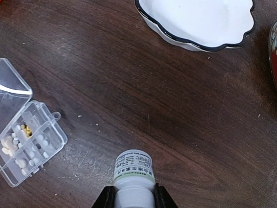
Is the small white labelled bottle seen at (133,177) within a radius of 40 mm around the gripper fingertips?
yep
